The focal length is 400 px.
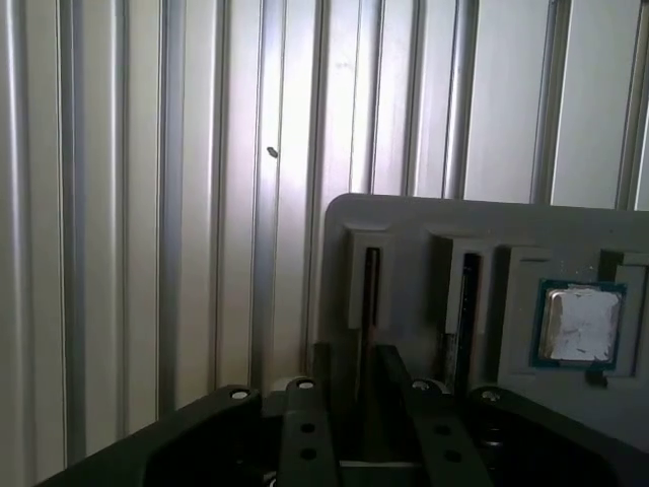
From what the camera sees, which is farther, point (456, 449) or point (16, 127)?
point (16, 127)

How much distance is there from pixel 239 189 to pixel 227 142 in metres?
0.020

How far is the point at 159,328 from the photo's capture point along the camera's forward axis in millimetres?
174

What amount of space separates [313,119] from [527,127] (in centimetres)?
9.2

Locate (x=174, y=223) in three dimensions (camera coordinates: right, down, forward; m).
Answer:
(-0.064, -0.010, 0.169)

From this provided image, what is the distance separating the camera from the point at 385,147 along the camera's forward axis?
16.9cm

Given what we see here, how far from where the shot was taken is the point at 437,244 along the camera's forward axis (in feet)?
0.538

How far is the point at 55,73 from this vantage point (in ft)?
0.523

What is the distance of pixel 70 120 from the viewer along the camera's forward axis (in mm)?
162

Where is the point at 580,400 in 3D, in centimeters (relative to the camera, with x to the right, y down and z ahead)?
(11.4, 6.8, 17.7)

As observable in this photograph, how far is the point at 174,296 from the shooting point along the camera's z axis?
17.2 cm

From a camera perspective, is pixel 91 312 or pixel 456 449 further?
pixel 91 312

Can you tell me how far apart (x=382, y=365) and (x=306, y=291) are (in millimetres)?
52

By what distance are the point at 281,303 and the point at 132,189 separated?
7.9cm

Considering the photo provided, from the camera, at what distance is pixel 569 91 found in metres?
0.170

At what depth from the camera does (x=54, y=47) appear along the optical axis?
0.158 m

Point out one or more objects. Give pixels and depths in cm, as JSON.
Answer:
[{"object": "grey tray", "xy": [406, 217], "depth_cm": 16.4}, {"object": "ram", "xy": [370, 285], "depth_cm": 15.0}]

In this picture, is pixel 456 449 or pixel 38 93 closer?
pixel 456 449
